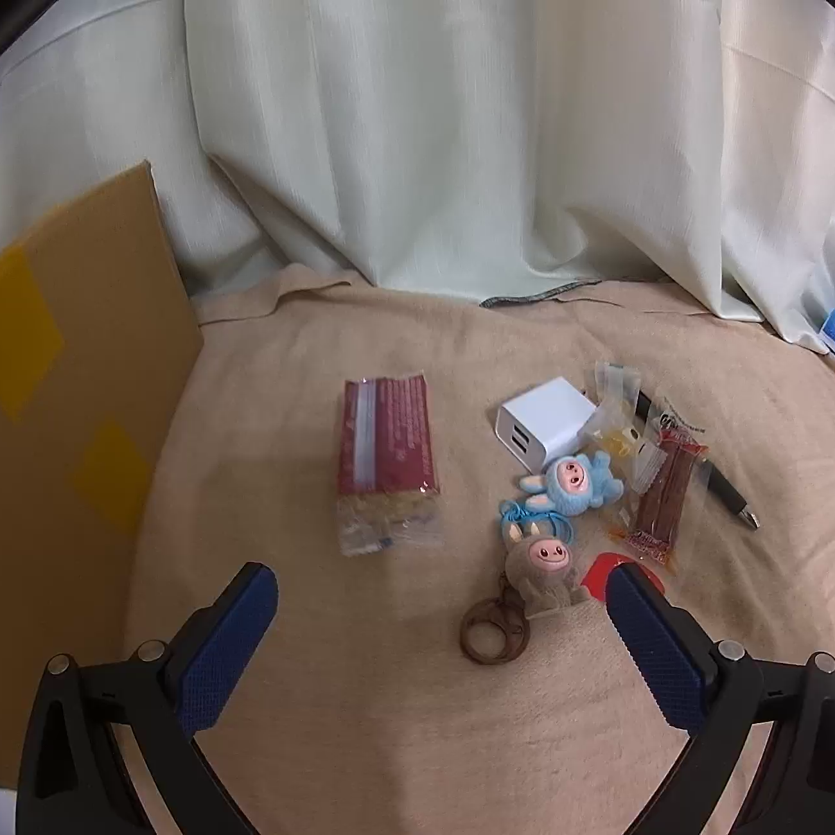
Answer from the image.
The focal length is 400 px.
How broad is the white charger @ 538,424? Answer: The breadth of the white charger @ 538,424 is about 52 mm.
